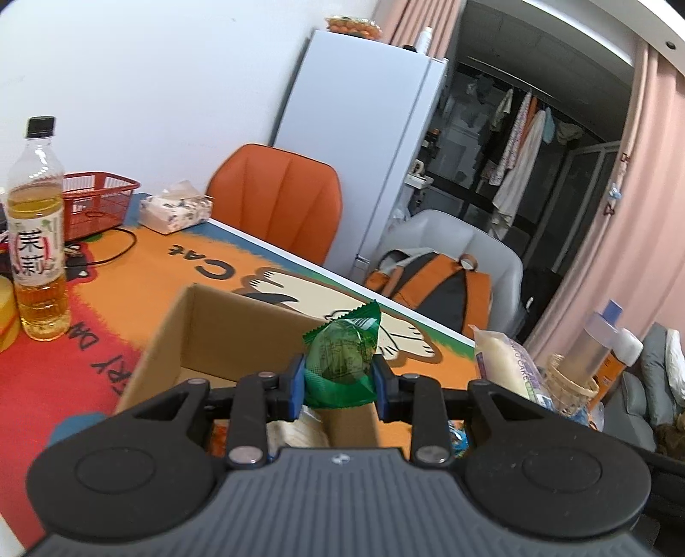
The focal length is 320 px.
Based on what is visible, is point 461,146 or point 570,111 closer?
point 570,111

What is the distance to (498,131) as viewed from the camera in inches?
86.63

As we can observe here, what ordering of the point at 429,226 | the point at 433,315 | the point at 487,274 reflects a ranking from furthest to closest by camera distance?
the point at 429,226, the point at 487,274, the point at 433,315

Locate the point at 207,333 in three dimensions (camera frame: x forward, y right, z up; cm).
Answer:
(27.3, -12.2, -4.4)

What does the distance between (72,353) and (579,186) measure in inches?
126.78

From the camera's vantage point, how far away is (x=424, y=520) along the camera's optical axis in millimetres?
41

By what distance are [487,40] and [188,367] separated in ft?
9.510

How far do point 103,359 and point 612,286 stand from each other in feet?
6.587

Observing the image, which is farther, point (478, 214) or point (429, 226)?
point (478, 214)

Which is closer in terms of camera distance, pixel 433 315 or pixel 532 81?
pixel 433 315

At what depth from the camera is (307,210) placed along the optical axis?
3.597 feet

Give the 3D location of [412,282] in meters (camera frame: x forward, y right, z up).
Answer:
(0.847, 0.195, 0.009)

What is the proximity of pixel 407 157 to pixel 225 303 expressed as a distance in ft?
3.286

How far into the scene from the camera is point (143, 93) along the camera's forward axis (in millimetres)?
560

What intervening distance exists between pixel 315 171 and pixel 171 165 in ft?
1.687

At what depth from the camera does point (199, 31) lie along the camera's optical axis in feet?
1.918

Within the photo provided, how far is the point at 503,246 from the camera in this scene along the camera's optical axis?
91.0 cm

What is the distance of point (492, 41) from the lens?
178.1 centimetres

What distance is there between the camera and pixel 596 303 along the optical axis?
132.7 cm

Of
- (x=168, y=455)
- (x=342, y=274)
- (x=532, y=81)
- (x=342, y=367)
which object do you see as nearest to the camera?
(x=168, y=455)

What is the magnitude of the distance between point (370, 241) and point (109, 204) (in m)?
0.928

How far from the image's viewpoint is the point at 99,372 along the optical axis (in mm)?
238

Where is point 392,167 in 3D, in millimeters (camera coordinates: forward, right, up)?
(1095, 193, 429)
